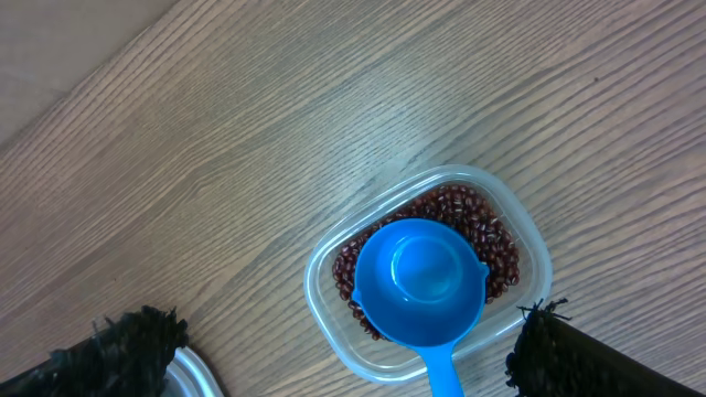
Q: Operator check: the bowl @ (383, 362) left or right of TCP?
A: Right for the bowl @ (383, 362).
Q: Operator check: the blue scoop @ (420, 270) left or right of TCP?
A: Right for the blue scoop @ (420, 270).
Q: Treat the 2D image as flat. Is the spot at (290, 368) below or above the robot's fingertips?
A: In the 2D image, the spot at (290, 368) is below the robot's fingertips.
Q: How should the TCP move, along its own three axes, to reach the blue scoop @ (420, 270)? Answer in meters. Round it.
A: It's 0.05 m right, 0.09 m down and 0.15 m forward in the gripper's frame.
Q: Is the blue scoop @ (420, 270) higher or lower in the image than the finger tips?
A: In the image, the blue scoop @ (420, 270) appears higher than the finger tips.
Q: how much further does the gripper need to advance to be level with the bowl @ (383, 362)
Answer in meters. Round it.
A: Roughly 0.11 m.
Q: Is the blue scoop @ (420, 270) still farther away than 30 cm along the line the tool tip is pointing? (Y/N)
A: N
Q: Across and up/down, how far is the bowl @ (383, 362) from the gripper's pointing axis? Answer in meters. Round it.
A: The sideways and vertical offset from the gripper's axis to the bowl @ (383, 362) is 0.02 m right and 0.15 m down.
